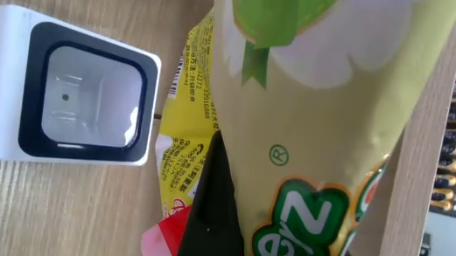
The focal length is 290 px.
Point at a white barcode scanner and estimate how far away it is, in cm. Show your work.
Pixel: (63, 83)
Endpoints: (55, 161), (69, 25)
Apparent size = √((69 − 55)² + (161 − 25)²) = 137 px
Actual size ≈ 8.4 cm
Depth = focal length × actual size / apparent size = 290 × 8.4 / 137 = 17.8 cm
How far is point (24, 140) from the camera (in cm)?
16.7
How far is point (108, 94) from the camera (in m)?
0.191
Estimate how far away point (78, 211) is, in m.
0.255
